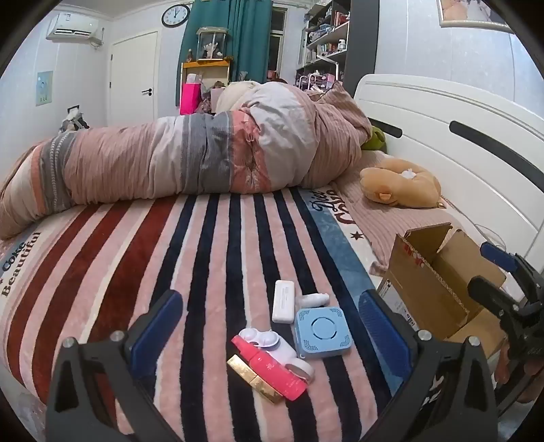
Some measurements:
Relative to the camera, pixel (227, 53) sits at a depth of 1.926 m.
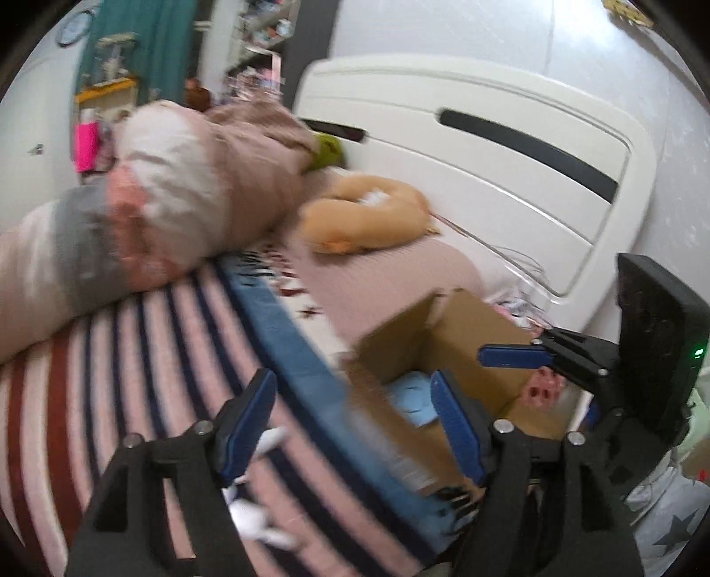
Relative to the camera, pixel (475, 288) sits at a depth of 0.486 m.
